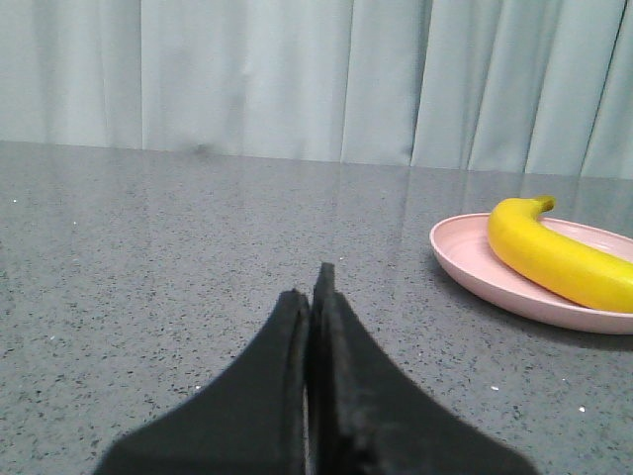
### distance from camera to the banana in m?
0.364

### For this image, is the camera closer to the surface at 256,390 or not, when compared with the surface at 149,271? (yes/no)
Yes.

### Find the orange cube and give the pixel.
Not in frame.

